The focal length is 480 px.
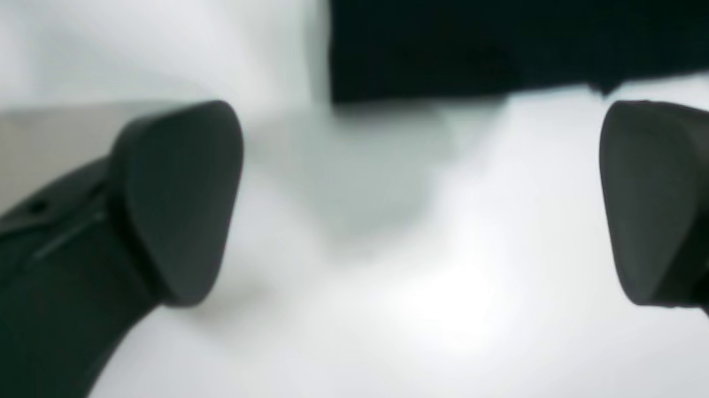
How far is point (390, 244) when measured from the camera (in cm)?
13.5

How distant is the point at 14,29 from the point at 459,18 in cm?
10.6

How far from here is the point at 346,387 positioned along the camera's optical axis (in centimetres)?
13.9

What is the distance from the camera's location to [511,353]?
145 mm

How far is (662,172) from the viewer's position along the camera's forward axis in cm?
6.9

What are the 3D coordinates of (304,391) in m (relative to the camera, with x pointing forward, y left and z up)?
(0.137, 0.012, -0.051)

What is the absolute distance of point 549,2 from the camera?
132 mm

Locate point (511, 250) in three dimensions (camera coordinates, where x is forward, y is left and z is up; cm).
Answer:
(14.1, -4.7, -1.6)

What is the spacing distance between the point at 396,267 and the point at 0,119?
3.90 inches

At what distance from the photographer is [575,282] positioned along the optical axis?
14.5 cm

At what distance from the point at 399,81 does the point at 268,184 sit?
44 mm

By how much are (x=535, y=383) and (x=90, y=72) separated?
14.8 centimetres

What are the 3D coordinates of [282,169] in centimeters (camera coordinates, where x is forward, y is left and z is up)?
(12.9, 1.8, 0.8)

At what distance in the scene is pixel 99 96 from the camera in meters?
0.121

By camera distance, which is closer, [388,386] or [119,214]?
[119,214]

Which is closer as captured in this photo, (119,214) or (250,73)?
(119,214)

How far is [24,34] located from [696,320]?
0.689 feet

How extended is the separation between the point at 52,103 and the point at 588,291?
0.153 meters

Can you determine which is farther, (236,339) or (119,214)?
(236,339)

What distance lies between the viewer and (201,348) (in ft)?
0.434

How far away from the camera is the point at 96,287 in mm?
74
